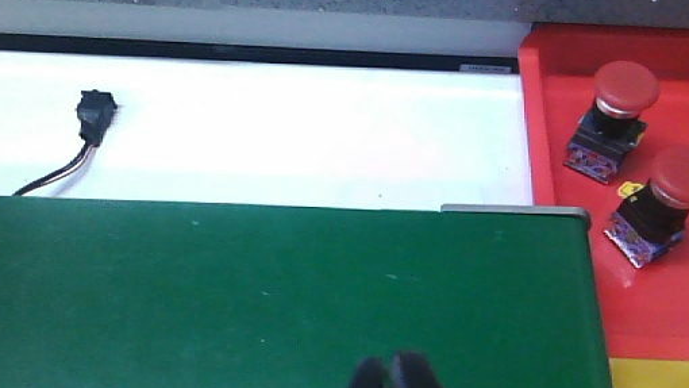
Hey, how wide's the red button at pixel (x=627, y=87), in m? 0.035 m
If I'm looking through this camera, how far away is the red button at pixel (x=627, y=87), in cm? Maybe 39.1 cm.
